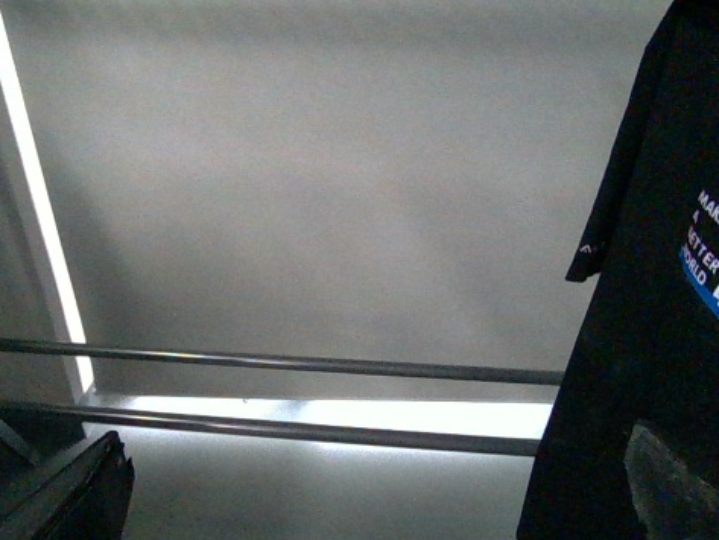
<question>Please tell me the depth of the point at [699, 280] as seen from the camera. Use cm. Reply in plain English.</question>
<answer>The depth of the point at [699, 280] is 57.3 centimetres.</answer>
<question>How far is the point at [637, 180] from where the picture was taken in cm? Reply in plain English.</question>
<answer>The distance between the lens and the point at [637, 180] is 61.9 centimetres.</answer>
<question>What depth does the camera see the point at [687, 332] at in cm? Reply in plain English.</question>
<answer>The point at [687, 332] appears at a camera distance of 59.5 centimetres.</answer>
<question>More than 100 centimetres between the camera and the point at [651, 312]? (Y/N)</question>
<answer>N</answer>
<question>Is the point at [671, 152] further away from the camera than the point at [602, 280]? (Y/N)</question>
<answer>N</answer>
